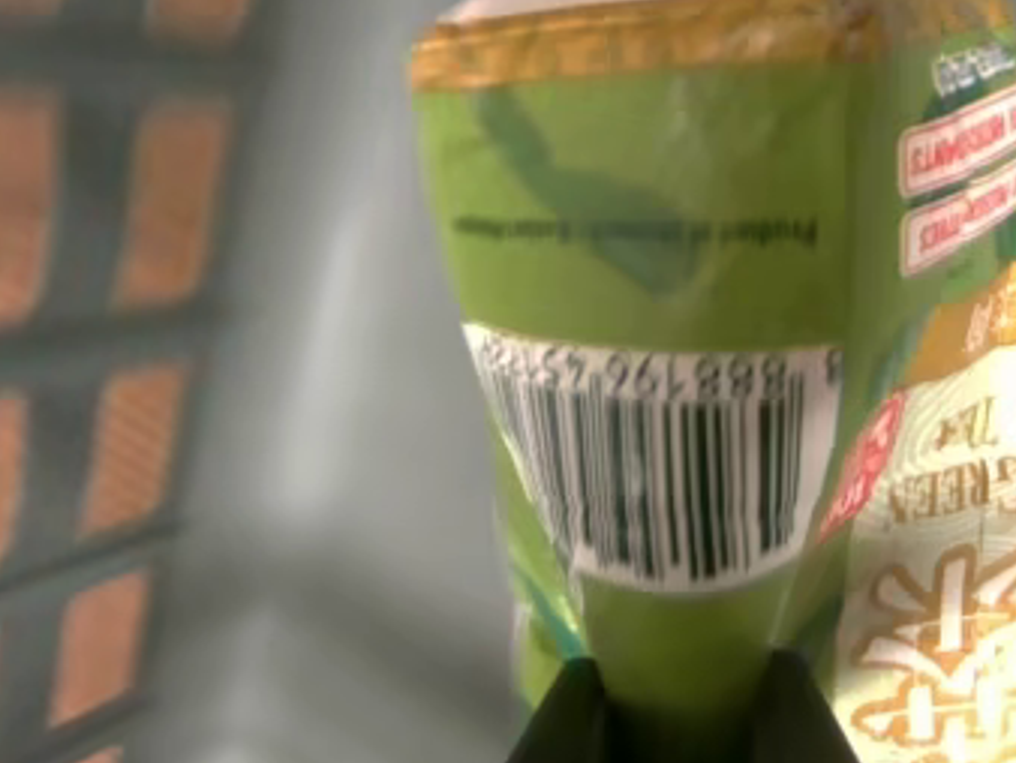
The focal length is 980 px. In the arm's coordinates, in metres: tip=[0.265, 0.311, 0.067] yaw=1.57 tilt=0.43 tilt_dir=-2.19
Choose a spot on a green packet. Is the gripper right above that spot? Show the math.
Green packet: pixel (734, 133)
Where the gripper would land: (761, 547)
Offset right in the picture ≈ 0.014 m (as if seen from straight overhead; perspective puts the point's pixel left of the landing spot)
Offset up in the picture ≈ 0.055 m
Picture right, in the arm's axes = (cos(yaw), sin(yaw)) = (cos(1.57), sin(1.57)) = (0.001, 1.000)
Picture up, in the arm's axes = (-sin(yaw), cos(yaw)) = (-1.000, 0.001)
Move = offset right · picture right + offset up · picture up = 0.014 · (0.001, 1.000) + 0.055 · (-1.000, 0.001) = (-0.055, 0.014) m
Goal = tip + move = (0.265, 0.311) + (-0.055, 0.014) = (0.210, 0.325) m
Length of the move = √((-0.055)² + 0.014²) = 0.057 m
Lined up (within 0.02 m)? 0.057 ≥ 0.02, so no
